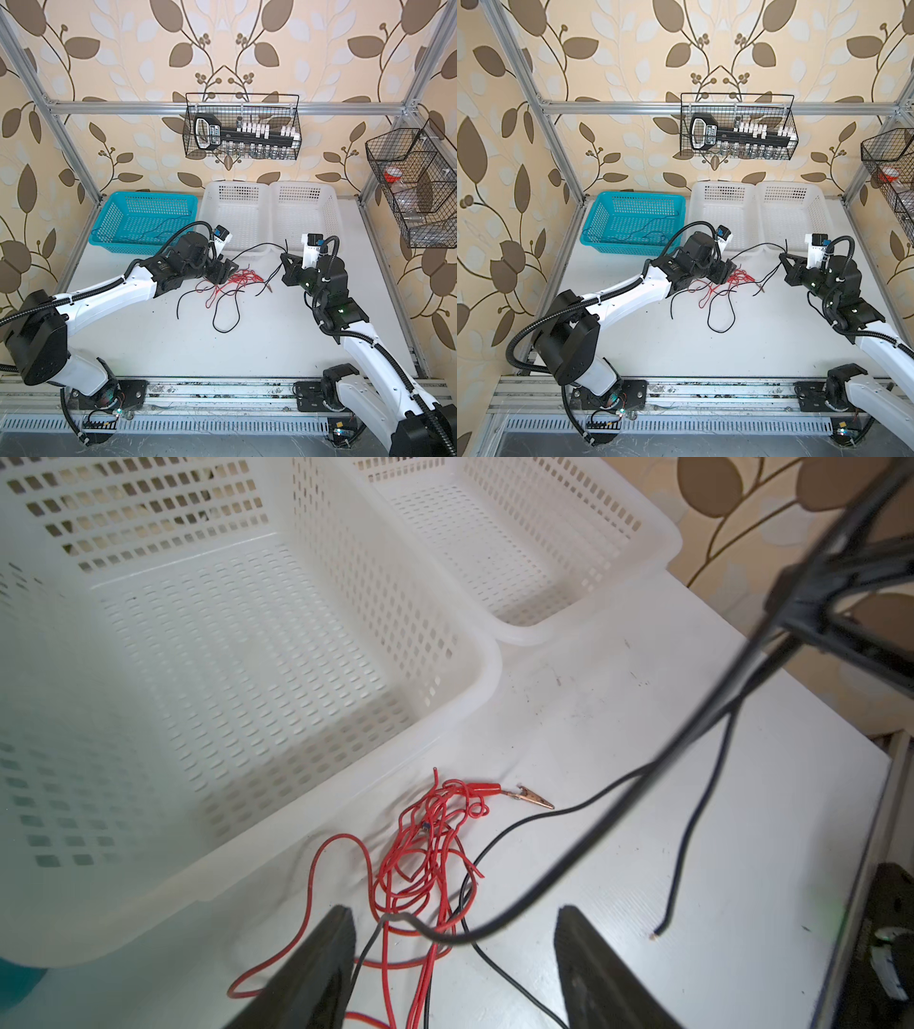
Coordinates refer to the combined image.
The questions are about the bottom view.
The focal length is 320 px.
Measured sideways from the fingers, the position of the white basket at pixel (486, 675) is 0.022 metres to the right.
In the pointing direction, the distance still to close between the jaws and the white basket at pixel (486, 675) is 0.139 metres.
